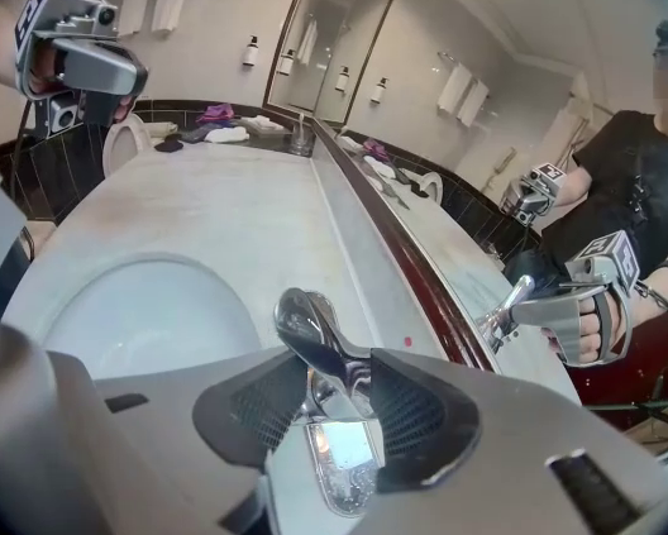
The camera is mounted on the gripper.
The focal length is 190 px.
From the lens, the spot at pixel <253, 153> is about 23 in away.
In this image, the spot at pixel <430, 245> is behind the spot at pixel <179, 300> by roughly 12 in.
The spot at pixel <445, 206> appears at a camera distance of 61 in.
